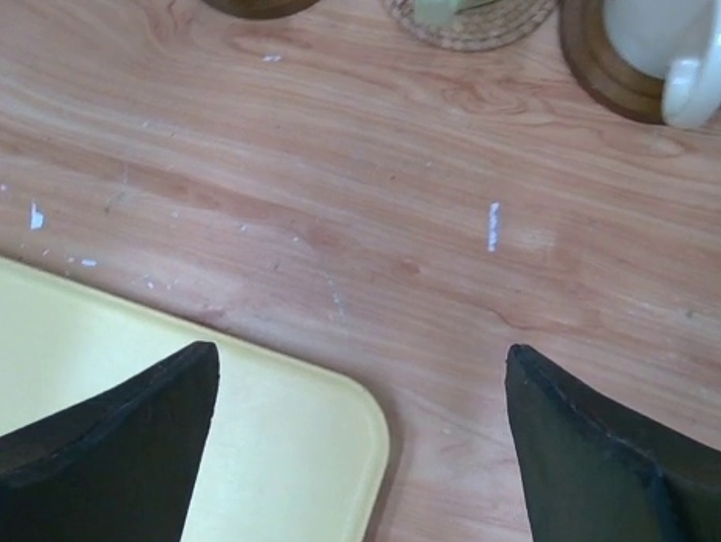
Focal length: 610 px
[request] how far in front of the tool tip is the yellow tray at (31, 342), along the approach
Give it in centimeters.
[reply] approx. 10.3 cm
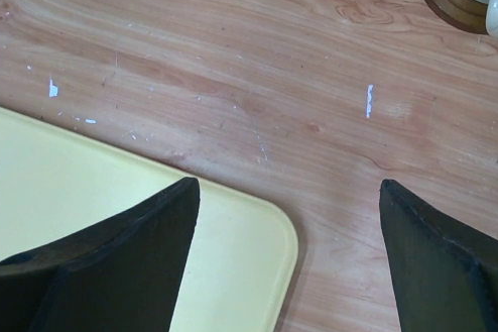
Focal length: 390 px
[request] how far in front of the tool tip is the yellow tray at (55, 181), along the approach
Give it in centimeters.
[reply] approx. 8.8 cm
